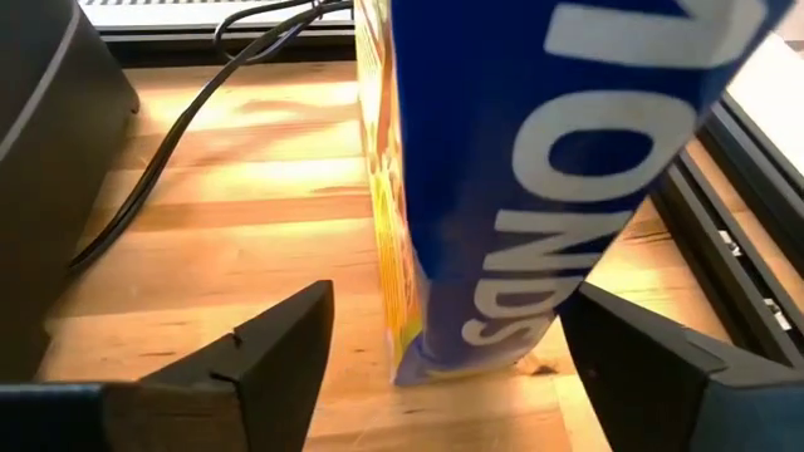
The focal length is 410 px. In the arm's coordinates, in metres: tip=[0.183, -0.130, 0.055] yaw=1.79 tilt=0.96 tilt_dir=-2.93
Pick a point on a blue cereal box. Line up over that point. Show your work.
Blue cereal box: pixel (537, 99)
Going straight down, the gripper lands at: (434, 371)
Offset right in the image: about 0.003 m
Offset up in the image: about -0.008 m, ignoring height (the point only appears above the landing spot because of the viewpoint)
Image right, in the arm's axes = (cos(yaw), sin(yaw)) = (cos(1.79), sin(1.79)) = (-0.217, 0.976)
Image up, in the arm's axes = (-sin(yaw), cos(yaw)) = (-0.976, -0.217)
Move = offset right * image right + offset up * image up = 0.003 * (-0.217, 0.976) + (-0.008) * (-0.976, -0.217) = (0.007, 0.005) m
New position = tip + move = (0.183, -0.130) + (0.007, 0.005) = (0.190, -0.125) m
Length of the move = sqrt(0.007^2 + 0.005^2) = 0.009 m
Lined up before moving (within 0.02 m)? 0.009 < 0.02, so yes
